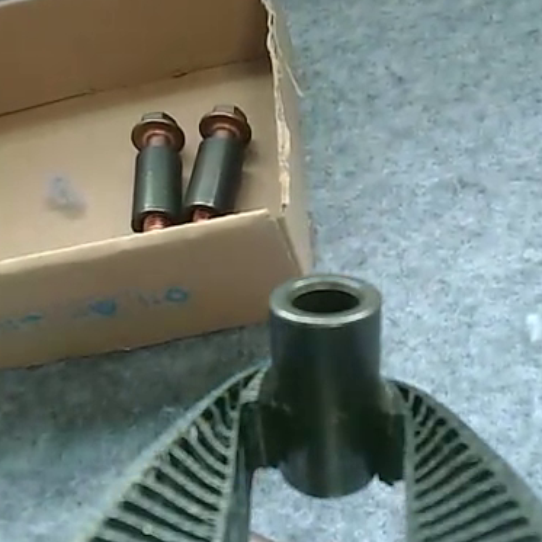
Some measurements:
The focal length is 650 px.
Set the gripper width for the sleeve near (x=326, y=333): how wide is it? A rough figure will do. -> approx. 2 cm
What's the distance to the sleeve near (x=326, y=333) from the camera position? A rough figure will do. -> approx. 10 cm
